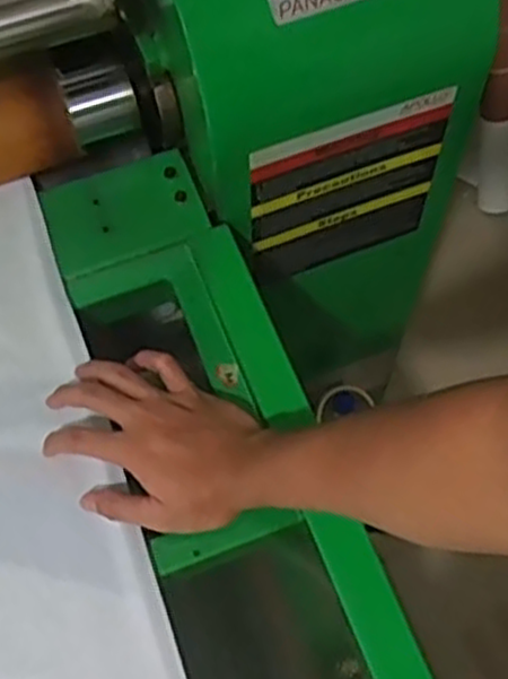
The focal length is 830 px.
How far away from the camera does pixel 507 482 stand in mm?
417

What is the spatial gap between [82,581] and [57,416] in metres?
0.132

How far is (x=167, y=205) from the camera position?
784 mm

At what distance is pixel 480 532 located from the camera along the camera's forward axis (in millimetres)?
451

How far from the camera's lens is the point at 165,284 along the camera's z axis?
0.752 metres

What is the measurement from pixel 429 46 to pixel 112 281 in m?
0.372

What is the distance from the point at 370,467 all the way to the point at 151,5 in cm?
44.2

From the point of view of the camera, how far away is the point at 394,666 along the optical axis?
62.4cm

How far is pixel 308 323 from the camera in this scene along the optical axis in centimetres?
124.0

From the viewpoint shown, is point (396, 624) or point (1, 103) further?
point (1, 103)

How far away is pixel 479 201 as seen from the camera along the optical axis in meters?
1.728

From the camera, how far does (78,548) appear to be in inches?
25.60

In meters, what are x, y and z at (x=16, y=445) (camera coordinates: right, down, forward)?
(-0.193, 0.085, 0.683)

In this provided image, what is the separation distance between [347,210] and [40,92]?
0.320 meters

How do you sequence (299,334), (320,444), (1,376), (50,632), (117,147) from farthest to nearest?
(299,334)
(117,147)
(1,376)
(50,632)
(320,444)

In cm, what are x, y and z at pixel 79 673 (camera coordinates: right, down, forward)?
(-12.5, 23.9, 61.7)

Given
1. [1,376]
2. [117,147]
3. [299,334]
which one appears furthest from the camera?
[299,334]

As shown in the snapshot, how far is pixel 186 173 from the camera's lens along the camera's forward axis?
794mm

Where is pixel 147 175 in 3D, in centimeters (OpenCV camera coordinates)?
(-10.4, -16.0, 80.3)

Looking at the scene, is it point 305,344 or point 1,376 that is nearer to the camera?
point 1,376

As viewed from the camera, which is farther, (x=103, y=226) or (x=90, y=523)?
(x=103, y=226)

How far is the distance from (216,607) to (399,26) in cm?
78.8

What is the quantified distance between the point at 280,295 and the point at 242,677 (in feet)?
1.713
